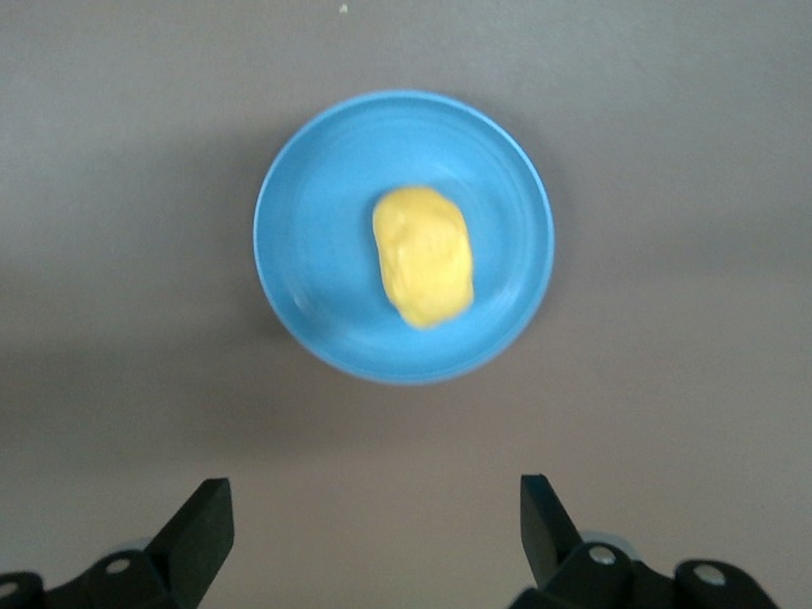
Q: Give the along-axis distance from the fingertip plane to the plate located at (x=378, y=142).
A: About 16.4 centimeters
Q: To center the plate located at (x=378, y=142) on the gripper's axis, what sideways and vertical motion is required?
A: Left: 0.7 centimeters, up: 14.5 centimeters
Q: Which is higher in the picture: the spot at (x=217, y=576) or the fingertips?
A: The fingertips
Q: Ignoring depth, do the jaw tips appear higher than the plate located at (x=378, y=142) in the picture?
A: No
